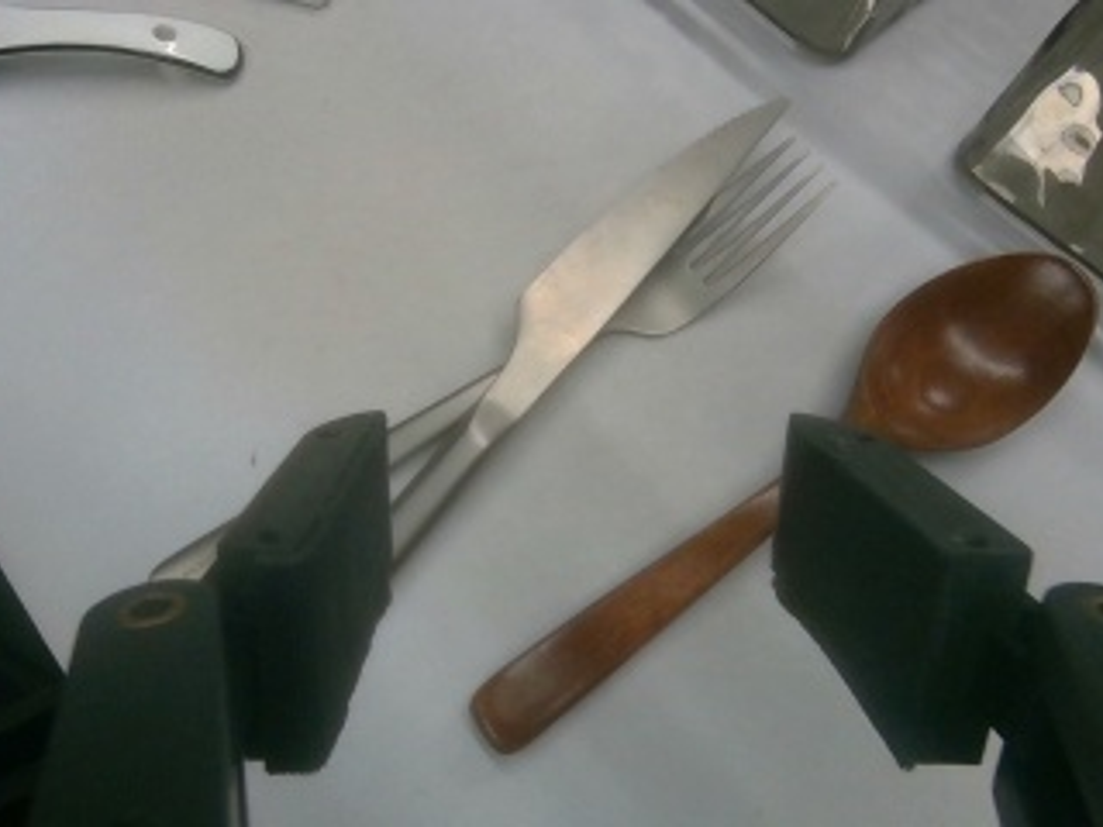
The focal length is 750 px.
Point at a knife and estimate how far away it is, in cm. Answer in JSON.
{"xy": [573, 294], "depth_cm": 19.0}
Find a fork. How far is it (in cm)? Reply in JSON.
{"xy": [691, 280], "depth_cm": 19.9}
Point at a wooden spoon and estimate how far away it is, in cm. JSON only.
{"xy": [977, 349], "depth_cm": 18.2}
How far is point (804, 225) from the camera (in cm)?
21.0
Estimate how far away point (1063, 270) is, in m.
0.18
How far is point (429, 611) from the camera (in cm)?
17.4
